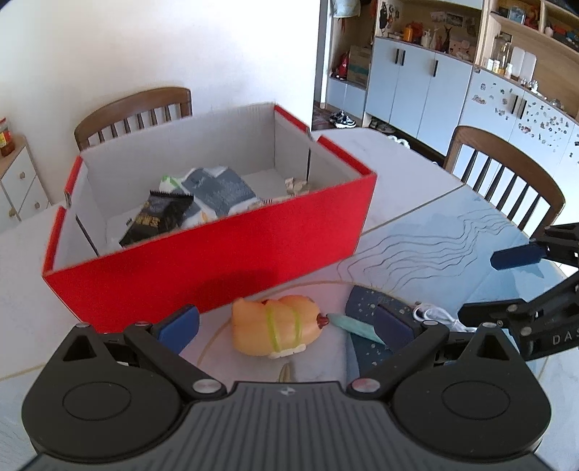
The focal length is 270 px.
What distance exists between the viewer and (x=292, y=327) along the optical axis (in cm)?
19.2

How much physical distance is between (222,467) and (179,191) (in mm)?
287

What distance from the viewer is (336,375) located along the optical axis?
20.4cm

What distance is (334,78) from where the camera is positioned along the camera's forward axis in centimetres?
249.8

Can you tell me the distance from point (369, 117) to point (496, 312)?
2729 millimetres

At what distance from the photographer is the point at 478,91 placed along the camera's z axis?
4.252 ft

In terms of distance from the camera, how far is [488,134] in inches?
24.97

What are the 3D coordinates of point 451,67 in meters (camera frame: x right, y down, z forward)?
(1.214, -1.258, 1.390)

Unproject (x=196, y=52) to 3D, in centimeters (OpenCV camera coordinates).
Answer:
(-33.3, -70.6, 80.0)

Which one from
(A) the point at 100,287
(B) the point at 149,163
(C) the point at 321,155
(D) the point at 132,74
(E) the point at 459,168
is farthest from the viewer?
(E) the point at 459,168

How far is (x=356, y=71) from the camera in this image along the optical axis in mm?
2225

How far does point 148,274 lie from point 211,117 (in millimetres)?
236

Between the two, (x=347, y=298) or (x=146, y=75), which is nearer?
(x=347, y=298)

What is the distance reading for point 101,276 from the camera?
5.98 inches

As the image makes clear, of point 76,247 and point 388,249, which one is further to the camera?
point 388,249

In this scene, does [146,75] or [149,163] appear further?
[146,75]

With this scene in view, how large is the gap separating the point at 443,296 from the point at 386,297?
0.239 feet

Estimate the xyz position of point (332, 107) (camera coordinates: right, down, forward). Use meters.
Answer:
(0.534, -1.487, 2.744)

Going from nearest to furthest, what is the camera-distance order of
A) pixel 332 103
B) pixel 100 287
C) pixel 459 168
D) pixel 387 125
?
pixel 100 287 → pixel 459 168 → pixel 387 125 → pixel 332 103

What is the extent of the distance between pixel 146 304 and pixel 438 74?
7.388 feet

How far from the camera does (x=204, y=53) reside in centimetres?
81.6

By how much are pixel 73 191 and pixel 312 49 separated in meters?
1.190

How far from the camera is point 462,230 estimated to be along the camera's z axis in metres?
0.340
